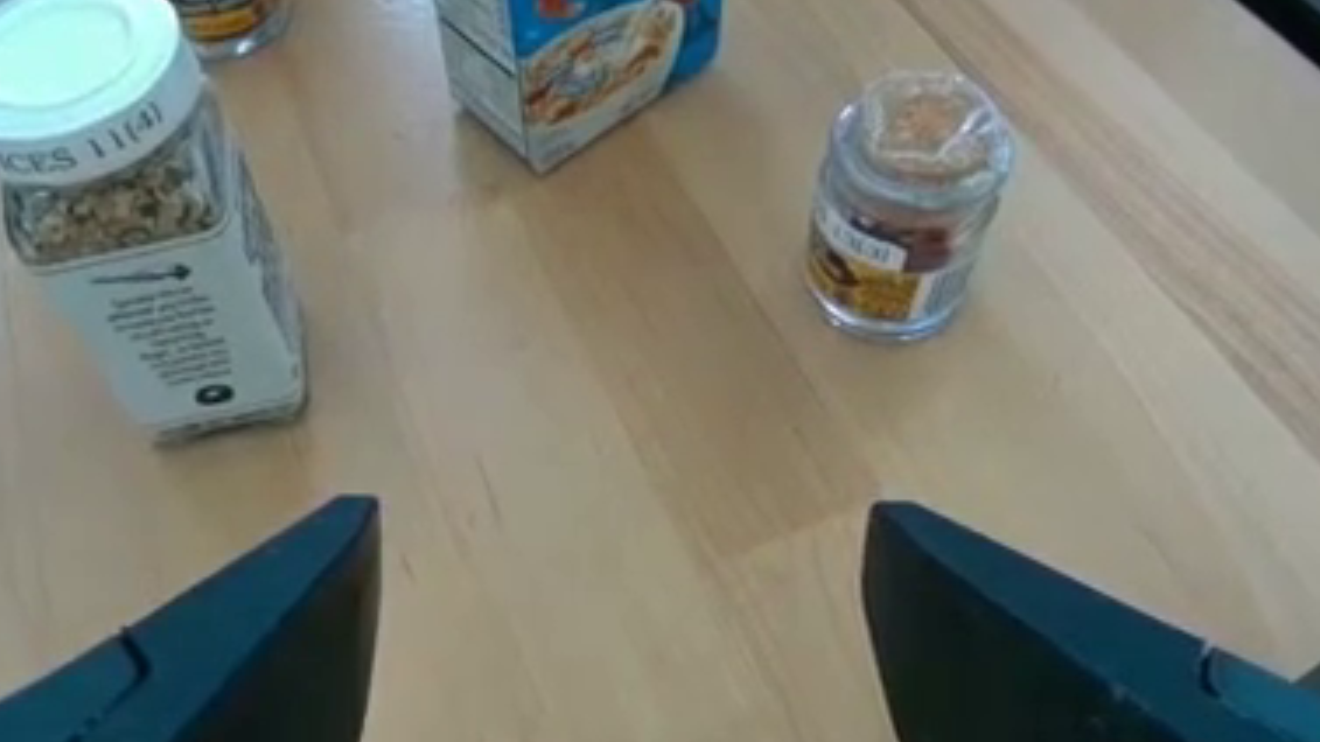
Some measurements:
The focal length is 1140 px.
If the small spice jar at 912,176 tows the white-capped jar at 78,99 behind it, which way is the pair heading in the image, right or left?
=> Right
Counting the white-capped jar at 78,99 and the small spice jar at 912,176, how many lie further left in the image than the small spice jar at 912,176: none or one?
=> One
